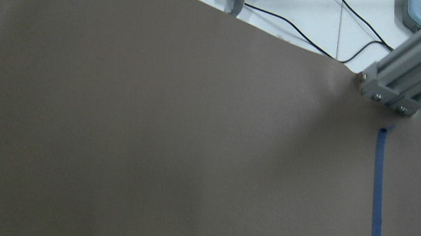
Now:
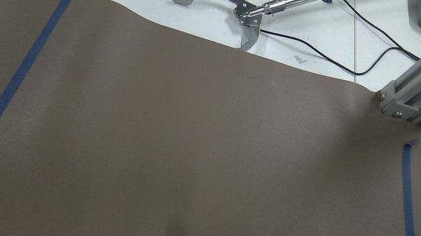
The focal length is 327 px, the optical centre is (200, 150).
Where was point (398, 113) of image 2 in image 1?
[377, 96]
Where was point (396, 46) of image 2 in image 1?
[380, 40]
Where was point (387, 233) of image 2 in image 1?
[354, 215]
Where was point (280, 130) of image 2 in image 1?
[254, 98]
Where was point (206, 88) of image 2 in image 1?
[179, 44]
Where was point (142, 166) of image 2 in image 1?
[96, 116]
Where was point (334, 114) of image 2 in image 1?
[312, 89]
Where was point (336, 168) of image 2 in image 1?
[308, 143]
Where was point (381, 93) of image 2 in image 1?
[362, 74]
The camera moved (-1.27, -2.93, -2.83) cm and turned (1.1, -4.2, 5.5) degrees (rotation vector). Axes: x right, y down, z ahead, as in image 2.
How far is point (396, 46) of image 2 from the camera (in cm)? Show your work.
In image 1: (380, 40)
Lens distortion: small
With the camera's turn undone = (380, 40) rotated by (-1.1, 4.2, -5.5) degrees = (399, 24)
Disparity in y = 24 - 46 = -22 px
Pixels from centre = 24 - 150 = -126 px
Depth = (focal length * move down - pixels from centre * move ahead) / disparity = (327 * (-2.93) - (-126) * (-2.83)) / (-22) = (-958.11 - 356.58) / (-22) = -1314.69 / (-22) = 59.8 cm
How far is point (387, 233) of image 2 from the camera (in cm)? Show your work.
In image 1: (354, 215)
Lens distortion: small
With the camera's turn undone = (354, 215) rotated by (-1.1, 4.2, -5.5) degrees = (391, 207)
Disparity in y = 207 - 233 = -26 px
Pixels from centre = 207 - 150 = 57 px
Depth = (focal length * move down - pixels from centre * move ahead) / disparity = (327 * (-2.93) - 57 * (-2.83)) / (-26) = (-958.11 - (-161.31)) / (-26) = -796.8 / (-26) = 30.6 cm
